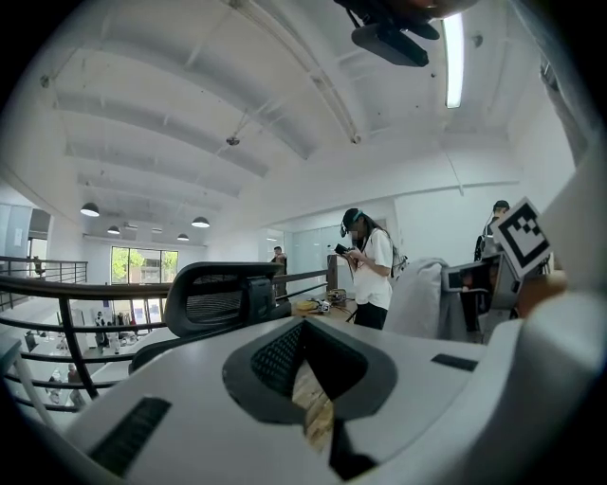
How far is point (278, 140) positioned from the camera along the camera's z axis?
2.613m

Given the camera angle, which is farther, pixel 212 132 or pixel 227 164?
pixel 227 164

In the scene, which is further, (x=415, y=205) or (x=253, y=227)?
(x=253, y=227)

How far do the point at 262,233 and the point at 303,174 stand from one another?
96.56 inches

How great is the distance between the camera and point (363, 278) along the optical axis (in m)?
1.111

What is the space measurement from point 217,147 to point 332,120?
2.658 meters

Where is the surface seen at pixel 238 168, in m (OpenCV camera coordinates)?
(-1.854, -2.186, 3.622)

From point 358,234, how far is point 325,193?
1875mm

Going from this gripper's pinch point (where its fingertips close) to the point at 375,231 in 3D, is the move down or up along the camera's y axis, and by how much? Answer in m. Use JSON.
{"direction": "up", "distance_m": 0.152}

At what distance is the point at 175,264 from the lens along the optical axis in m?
5.210

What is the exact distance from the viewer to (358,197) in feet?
7.881

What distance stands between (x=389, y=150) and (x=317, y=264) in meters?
3.994

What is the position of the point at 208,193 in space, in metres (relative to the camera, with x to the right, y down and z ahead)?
(-3.333, -1.773, 4.337)

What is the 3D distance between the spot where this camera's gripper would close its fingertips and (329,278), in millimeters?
2639

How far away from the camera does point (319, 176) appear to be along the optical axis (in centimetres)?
294.9

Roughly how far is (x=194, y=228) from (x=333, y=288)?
654.9 cm

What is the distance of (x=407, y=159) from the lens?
1.870m

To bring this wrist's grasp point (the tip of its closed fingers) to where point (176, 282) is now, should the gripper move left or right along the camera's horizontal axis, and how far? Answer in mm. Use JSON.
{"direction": "left", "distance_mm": 259}

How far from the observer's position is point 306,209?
3.095 metres

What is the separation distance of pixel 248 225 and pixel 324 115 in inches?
142.72

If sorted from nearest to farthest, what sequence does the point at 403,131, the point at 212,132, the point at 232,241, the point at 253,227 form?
the point at 403,131 → the point at 212,132 → the point at 253,227 → the point at 232,241

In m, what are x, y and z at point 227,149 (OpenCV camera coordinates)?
(-1.859, -2.329, 2.882)

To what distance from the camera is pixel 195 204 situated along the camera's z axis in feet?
14.917

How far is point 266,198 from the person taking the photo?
3.968 m

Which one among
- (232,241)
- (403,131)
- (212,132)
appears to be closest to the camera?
(403,131)

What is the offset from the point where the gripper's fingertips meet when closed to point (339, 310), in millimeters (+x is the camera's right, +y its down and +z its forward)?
(303, 524, 1047)
